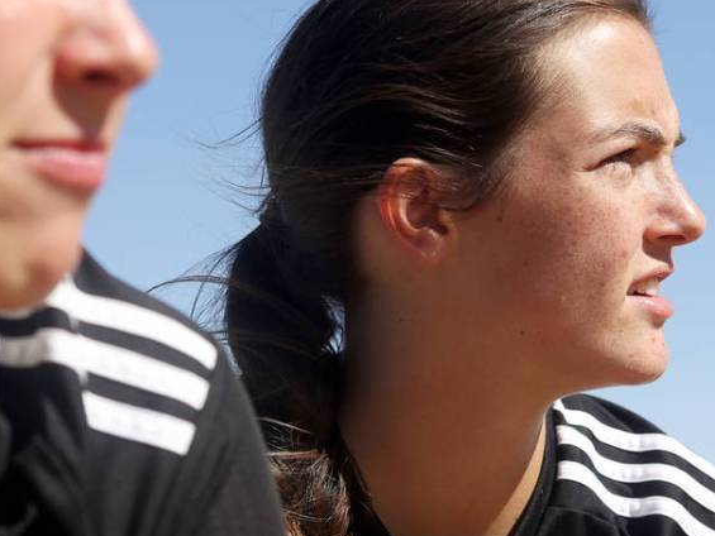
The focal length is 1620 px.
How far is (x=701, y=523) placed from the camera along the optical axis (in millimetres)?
3941

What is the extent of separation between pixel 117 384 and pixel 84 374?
49 mm

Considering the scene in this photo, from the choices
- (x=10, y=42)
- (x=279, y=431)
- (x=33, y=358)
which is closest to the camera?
(x=10, y=42)

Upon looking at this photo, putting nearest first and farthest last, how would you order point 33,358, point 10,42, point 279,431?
point 10,42
point 33,358
point 279,431

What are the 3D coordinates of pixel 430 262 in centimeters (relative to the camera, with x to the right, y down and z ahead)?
(18, -1, 406)

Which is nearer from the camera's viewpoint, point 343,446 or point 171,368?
point 171,368

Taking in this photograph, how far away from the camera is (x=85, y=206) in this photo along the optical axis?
1.96 m

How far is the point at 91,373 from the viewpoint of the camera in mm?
2282

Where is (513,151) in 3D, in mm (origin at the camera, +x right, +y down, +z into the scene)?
(388, -292, 4060)

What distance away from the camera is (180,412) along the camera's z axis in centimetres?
228

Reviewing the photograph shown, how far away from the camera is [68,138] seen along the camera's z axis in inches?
75.6

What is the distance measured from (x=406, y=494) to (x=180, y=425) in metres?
1.76

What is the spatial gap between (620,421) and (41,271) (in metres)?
2.74

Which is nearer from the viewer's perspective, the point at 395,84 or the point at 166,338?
the point at 166,338

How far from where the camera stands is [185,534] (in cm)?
224

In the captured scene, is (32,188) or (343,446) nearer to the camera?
(32,188)

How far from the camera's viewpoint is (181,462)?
225 cm

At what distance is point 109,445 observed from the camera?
2223 millimetres

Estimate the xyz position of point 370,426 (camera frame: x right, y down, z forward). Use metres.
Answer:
(0.03, 0.39, 3.99)

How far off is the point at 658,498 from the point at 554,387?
383 millimetres

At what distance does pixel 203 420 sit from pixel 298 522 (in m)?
1.45

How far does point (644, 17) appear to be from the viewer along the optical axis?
4.38 meters

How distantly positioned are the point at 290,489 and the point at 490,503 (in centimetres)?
53
